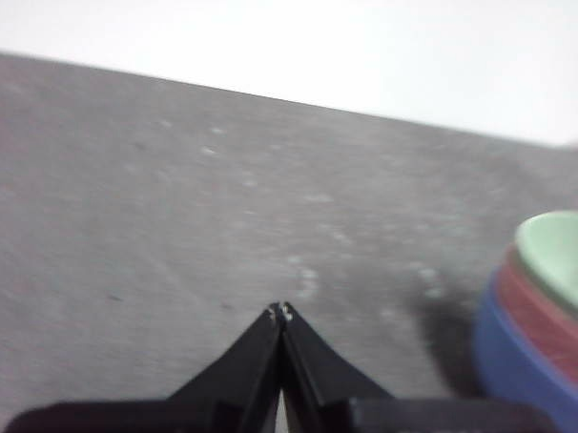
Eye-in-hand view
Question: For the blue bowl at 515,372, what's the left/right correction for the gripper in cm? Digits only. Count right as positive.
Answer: 13

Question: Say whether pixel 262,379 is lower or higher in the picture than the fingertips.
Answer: lower

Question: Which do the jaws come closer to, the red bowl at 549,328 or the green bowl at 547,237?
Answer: red bowl

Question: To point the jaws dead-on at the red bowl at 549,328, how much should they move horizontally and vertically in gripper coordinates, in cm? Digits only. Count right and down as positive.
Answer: 14, 5

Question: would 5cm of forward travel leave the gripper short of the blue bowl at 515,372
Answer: yep

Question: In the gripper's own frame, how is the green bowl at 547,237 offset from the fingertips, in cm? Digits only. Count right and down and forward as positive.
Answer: 18, 4, 16

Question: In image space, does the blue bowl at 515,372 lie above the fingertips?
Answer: nope

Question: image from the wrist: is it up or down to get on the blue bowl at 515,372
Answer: down

